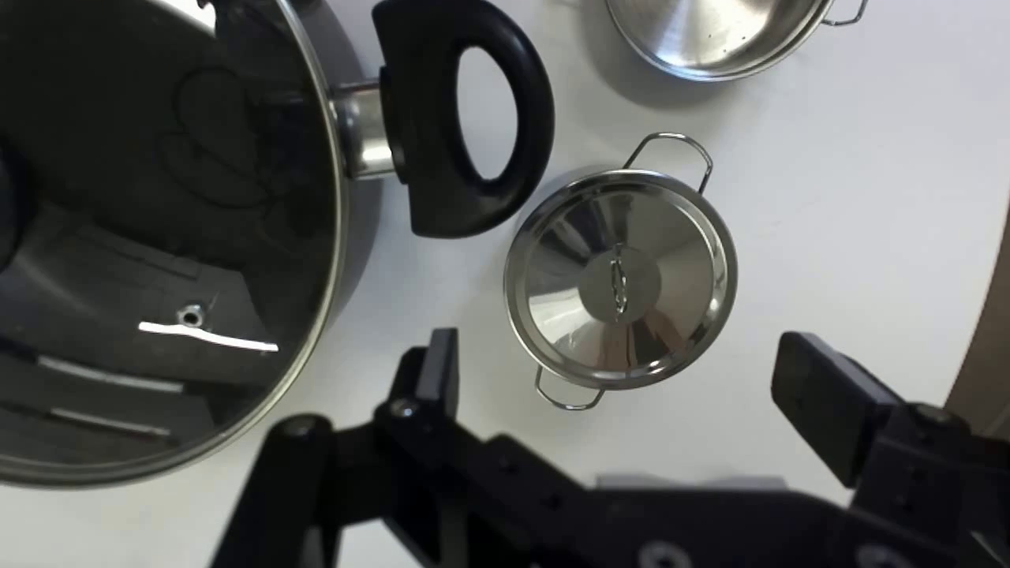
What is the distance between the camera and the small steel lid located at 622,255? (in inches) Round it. Estimated at 10 in.
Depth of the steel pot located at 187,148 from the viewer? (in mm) 303 mm.
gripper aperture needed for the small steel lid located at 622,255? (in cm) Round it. 10 cm, roughly.
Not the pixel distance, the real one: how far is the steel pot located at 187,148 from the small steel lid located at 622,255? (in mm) Close to 231 mm.
